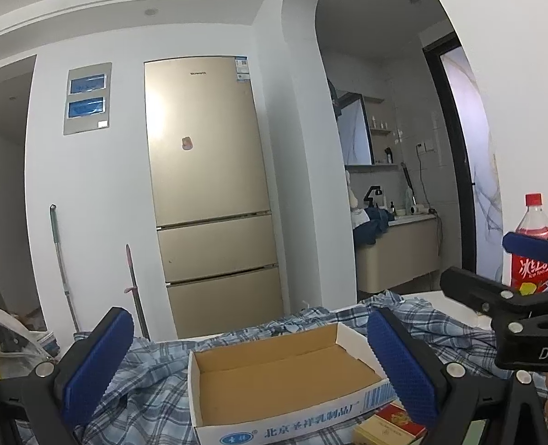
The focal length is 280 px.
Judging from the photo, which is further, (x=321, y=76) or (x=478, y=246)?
(x=478, y=246)

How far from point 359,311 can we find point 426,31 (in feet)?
7.646

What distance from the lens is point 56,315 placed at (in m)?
1.313

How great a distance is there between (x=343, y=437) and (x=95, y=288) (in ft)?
5.502

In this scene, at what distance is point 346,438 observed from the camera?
8.30 inches

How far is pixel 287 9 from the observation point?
1361 mm

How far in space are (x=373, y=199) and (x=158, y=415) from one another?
6.533 ft

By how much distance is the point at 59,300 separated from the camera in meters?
1.329

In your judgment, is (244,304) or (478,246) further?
(478,246)

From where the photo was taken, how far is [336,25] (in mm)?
1726

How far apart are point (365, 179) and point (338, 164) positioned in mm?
670

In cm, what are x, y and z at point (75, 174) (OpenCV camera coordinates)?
(-120.6, -30.3, 138.9)

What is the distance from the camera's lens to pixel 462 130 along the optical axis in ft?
5.430

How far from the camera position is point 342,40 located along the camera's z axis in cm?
192.1

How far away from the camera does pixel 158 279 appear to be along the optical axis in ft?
5.129

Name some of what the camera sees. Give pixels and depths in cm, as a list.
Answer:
- rumpled blue plaid cloth [142,431]: 21.7 cm
- empty cardboard box [288,381]: 33.5 cm

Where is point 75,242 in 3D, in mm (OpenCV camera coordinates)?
(-1190, 118, 1387)
